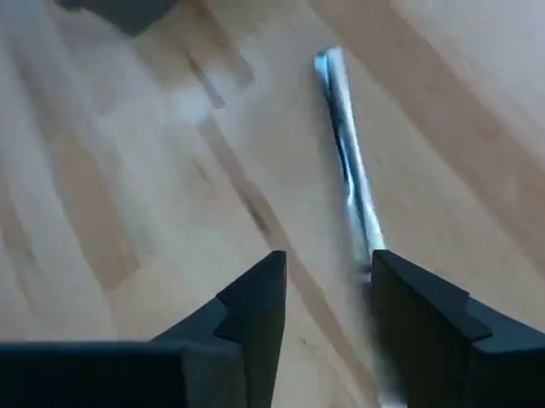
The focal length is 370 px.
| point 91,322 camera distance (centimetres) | 19.7 |
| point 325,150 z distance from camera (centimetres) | 17.4 |
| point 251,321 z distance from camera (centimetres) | 6.4 |
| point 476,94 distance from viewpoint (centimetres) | 15.7 |
